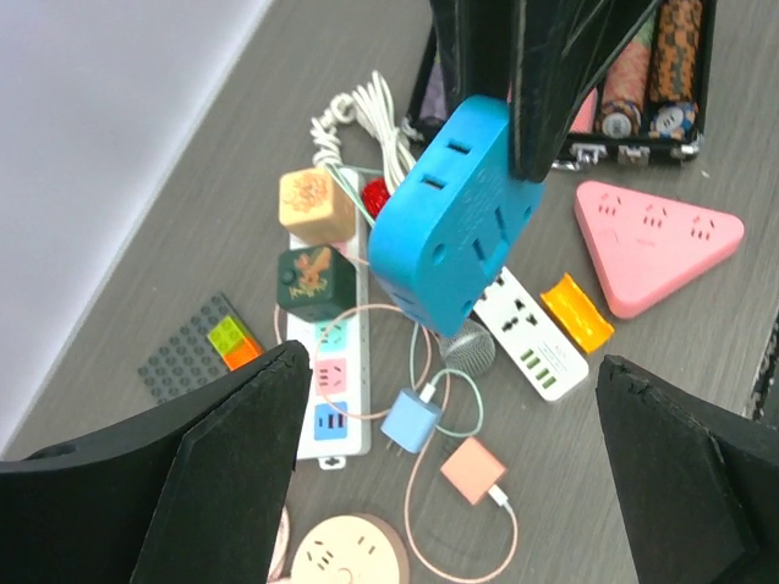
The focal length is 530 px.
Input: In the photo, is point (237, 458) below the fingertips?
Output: Yes.
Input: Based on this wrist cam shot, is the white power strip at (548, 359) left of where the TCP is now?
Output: No.
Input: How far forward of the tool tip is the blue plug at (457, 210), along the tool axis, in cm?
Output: That'd be 2.5 cm.
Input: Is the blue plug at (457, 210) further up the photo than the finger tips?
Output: Yes.
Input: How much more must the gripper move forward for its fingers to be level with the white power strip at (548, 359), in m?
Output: 0.173 m in the pointing direction.
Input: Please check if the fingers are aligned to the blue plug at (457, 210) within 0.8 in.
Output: No.
